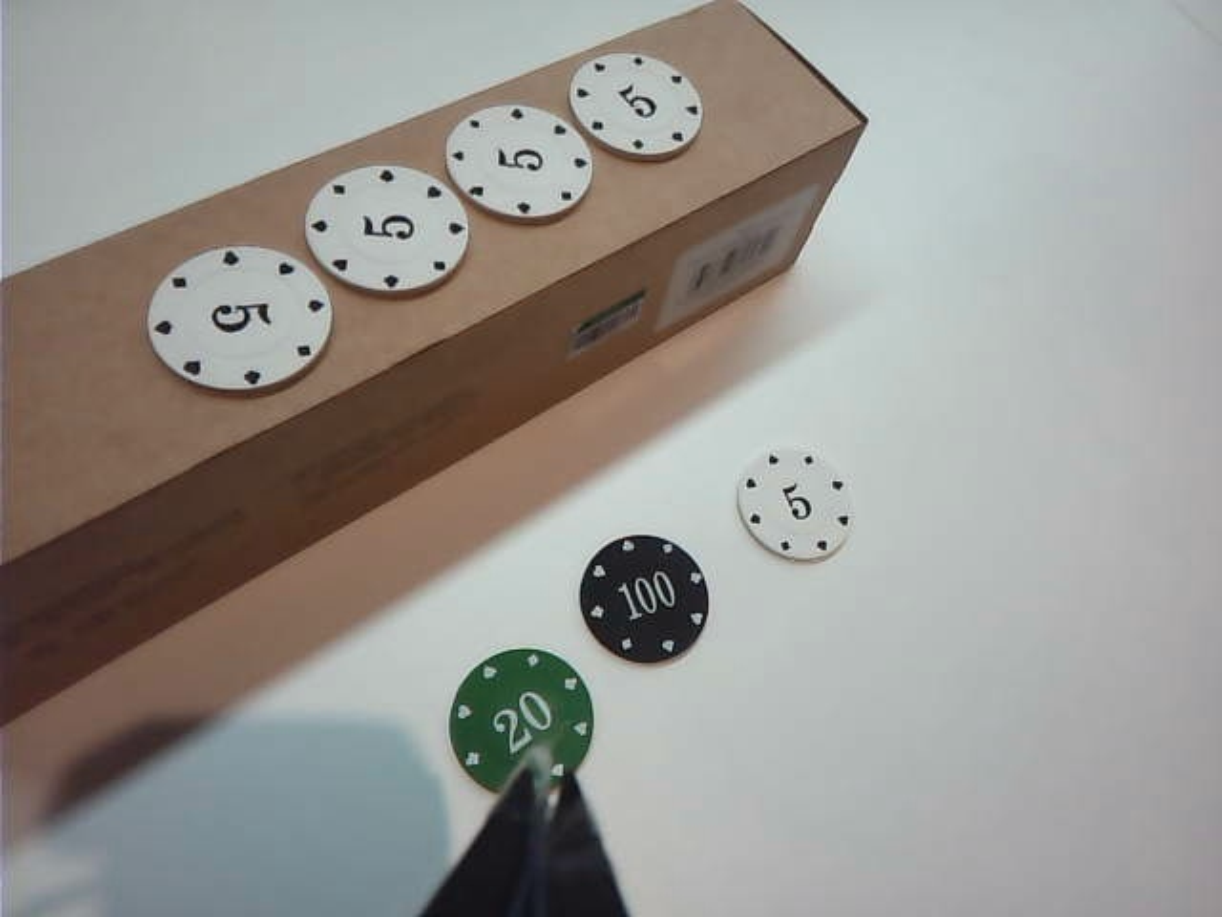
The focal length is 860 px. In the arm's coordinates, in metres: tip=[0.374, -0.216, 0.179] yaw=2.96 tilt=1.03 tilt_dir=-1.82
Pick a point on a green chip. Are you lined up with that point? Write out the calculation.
Green chip: pixel (524, 698)
Where the gripper would land if lowered straight down: (517, 894)
Error right in the picture ≈ -0.003 m
Error up in the picture ≈ 0.047 m
Picture right, in the arm's axes = (cos(yaw), sin(yaw)) = (cos(2.96), sin(2.96)) = (-0.984, 0.181)
Picture up, in the arm's axes = (-sin(yaw), cos(yaw)) = (-0.181, -0.984)
Move = error right * picture right + error up * picture up = -0.003 * (-0.984, 0.181) + 0.047 * (-0.181, -0.984) = (-0.006, -0.047) m
Target = tip + move = (0.374, -0.216) + (-0.006, -0.047) = (0.368, -0.263) m
Distance to move = sqrt((-0.006)^2 + (-0.047)^2) = 0.047 m
Lined up (within 0.02 m)? 0.047 >= 0.02, so no
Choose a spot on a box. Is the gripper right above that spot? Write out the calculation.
Box: pixel (155, 491)
Where the gripper would land if lowered straight down: (517, 894)
Error right in the picture ≈ -0.082 m
Error up in the picture ≈ 0.067 m
Picture right, in the arm's axes = (cos(yaw), sin(yaw)) = (cos(2.96), sin(2.96)) = (-0.984, 0.181)
Picture up, in the arm's axes = (-sin(yaw), cos(yaw)) = (-0.181, -0.984)
Move = error right * picture right + error up * picture up = -0.082 * (-0.984, 0.181) + 0.067 * (-0.181, -0.984) = (0.069, -0.081) m
Target = tip + move = (0.374, -0.216) + (0.069, -0.081) = (0.443, -0.297) m
Distance to move = sqrt(0.069^2 + (-0.081)^2) = 0.106 m
Lined up (within 0.02 m)? 0.106 >= 0.02, so no
